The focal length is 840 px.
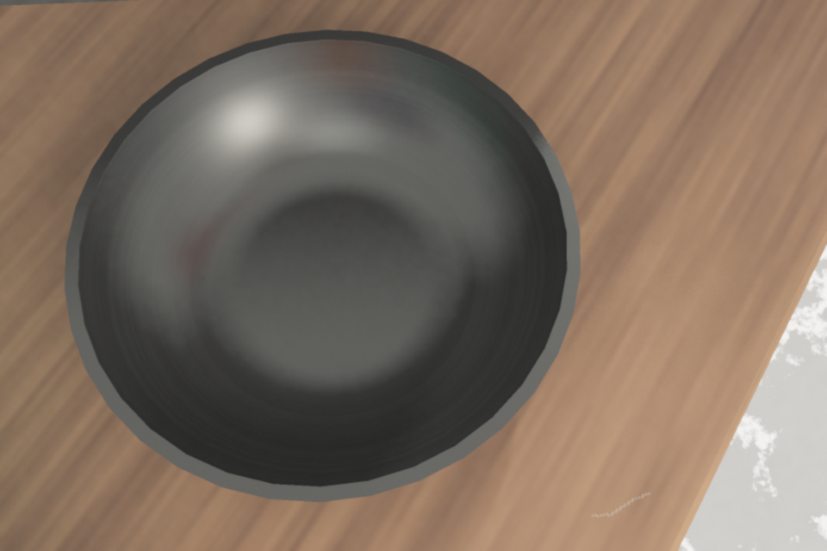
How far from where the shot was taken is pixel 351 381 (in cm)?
20.1

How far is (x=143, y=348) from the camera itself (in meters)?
0.19

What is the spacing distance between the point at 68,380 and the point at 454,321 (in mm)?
96

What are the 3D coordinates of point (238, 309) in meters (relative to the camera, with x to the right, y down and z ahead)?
(-0.044, 0.008, 0.208)

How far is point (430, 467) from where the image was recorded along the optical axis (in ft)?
0.55

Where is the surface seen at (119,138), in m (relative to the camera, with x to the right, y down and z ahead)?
(-0.070, -0.033, 0.199)

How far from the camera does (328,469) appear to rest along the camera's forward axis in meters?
0.18

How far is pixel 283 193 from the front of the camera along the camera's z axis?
0.22 metres

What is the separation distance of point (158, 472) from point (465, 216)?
0.320ft

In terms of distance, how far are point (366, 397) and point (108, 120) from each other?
110mm

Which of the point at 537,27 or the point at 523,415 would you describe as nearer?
the point at 523,415

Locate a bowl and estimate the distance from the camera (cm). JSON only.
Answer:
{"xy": [322, 265], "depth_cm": 21.3}

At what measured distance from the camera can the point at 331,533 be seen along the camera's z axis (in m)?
0.19

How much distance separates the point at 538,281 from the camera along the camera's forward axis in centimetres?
19.4

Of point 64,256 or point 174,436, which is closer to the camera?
point 174,436

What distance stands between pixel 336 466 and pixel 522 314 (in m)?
0.06

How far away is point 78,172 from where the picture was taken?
22.8cm

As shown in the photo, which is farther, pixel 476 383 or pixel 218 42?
pixel 218 42
